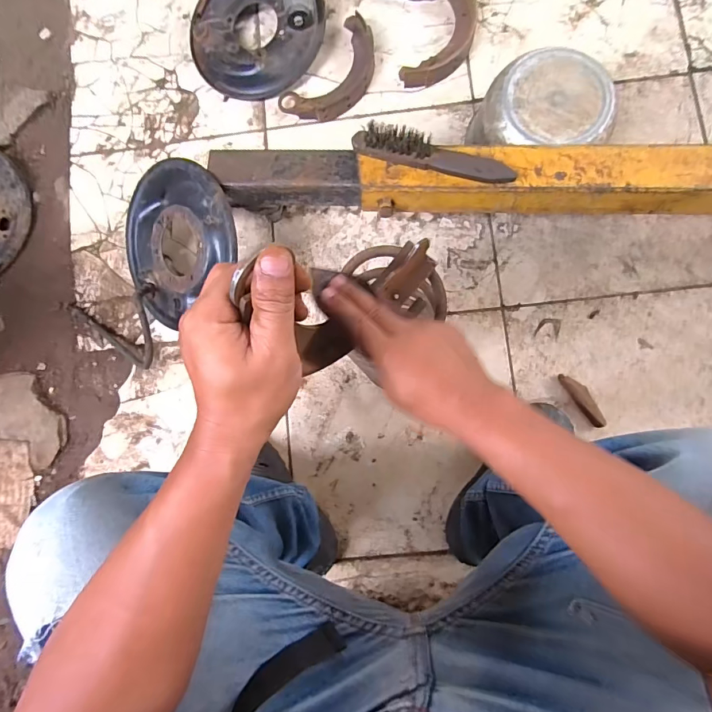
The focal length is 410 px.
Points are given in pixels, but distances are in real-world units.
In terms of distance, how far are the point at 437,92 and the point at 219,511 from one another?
82.8 cm

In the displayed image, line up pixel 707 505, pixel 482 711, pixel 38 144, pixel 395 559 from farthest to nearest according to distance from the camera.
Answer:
1. pixel 38 144
2. pixel 395 559
3. pixel 482 711
4. pixel 707 505

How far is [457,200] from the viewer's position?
60.9 centimetres

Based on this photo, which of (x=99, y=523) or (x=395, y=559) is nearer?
(x=99, y=523)

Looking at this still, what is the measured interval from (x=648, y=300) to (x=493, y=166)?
388 millimetres

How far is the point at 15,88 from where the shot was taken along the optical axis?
2.682ft

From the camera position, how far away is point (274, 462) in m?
0.697

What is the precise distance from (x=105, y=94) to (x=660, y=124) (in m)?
1.065

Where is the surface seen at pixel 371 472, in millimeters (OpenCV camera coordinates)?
(27, 202, 711)

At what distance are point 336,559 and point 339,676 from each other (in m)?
0.358

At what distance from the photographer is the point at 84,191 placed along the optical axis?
0.812 meters

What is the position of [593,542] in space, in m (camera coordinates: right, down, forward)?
(0.155, 0.122, 0.269)

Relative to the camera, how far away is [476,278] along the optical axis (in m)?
0.739

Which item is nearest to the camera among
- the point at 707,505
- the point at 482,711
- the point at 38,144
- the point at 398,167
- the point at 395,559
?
the point at 707,505

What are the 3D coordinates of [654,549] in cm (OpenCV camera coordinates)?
(18.1, 11.7, 24.8)

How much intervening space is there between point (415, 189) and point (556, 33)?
495 millimetres

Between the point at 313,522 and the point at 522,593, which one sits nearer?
the point at 522,593

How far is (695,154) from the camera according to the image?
1.849 ft

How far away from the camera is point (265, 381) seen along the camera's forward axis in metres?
0.222

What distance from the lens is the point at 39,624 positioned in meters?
0.266

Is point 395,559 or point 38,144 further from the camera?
point 38,144

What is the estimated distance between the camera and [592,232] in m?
0.737

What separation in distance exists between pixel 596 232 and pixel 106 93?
99.2 centimetres
